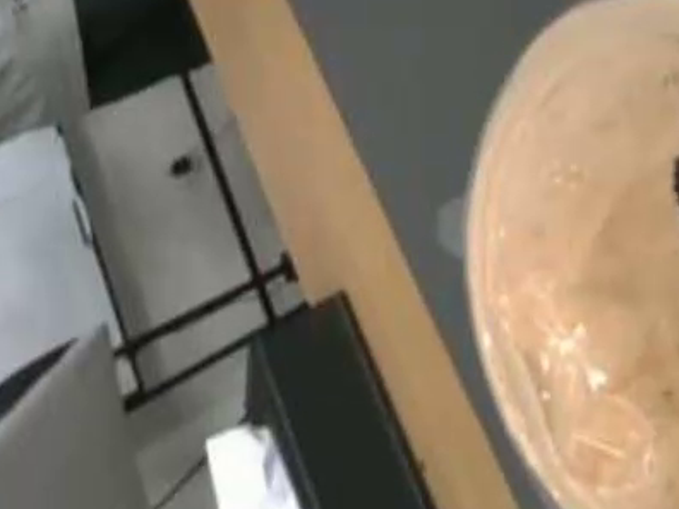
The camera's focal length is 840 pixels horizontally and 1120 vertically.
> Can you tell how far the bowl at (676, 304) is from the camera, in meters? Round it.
0.34 meters
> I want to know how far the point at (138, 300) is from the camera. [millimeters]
3335 millimeters
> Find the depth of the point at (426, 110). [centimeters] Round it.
53 centimeters
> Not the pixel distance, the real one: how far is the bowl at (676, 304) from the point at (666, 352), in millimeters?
15 millimeters
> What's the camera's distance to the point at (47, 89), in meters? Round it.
1.38 meters
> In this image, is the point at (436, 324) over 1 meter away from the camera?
No
